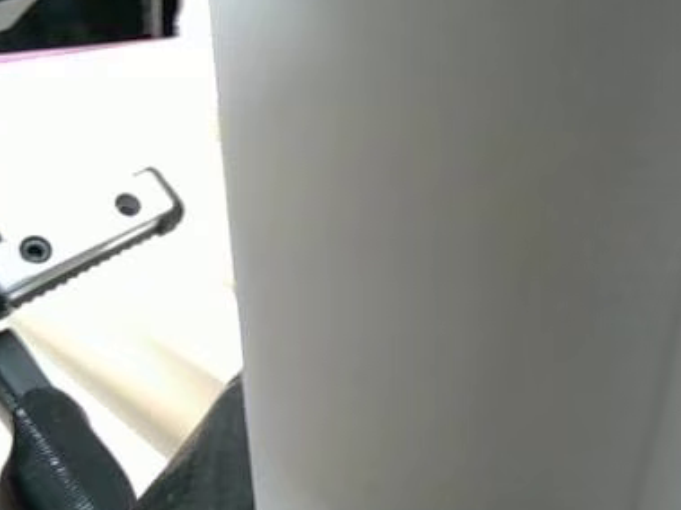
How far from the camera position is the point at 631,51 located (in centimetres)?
3.9

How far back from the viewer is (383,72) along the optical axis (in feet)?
0.14

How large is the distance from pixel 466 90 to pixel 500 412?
0.02 meters

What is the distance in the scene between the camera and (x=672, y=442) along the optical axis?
0.157 feet

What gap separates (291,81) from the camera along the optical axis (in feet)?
0.15

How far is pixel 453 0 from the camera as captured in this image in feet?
0.13

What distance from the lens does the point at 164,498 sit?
0.06 metres

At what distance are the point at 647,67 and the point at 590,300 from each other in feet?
0.05

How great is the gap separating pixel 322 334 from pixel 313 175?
1.1 centimetres

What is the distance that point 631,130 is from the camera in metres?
0.04

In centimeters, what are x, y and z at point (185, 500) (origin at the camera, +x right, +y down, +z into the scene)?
(-1.3, 2.1, 6.3)

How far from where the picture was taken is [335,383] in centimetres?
5.2

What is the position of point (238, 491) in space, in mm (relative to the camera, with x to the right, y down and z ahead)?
(-9, 20, 62)

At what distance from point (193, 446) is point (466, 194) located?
4.2cm

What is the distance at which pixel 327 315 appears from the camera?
0.166 ft

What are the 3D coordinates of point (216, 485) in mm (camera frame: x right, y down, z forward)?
(-11, 20, 63)
